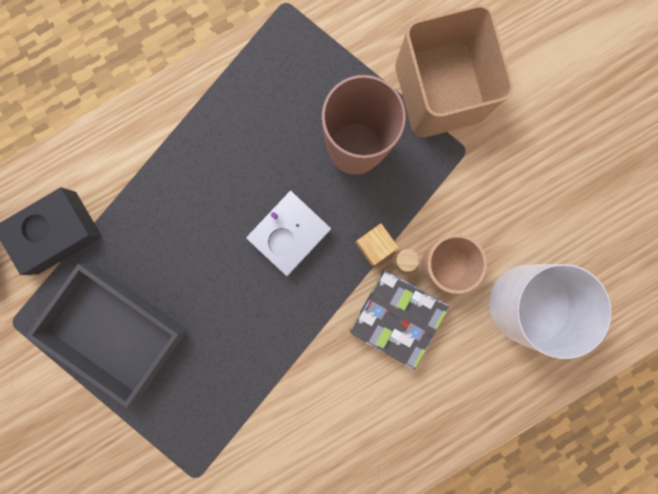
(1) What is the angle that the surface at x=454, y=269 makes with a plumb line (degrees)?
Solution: 90
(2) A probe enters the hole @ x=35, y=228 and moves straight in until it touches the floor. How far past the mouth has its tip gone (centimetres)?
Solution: 0.9
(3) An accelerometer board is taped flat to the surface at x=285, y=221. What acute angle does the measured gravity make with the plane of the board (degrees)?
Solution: 90
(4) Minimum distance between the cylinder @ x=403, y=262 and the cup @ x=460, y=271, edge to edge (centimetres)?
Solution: 0.7
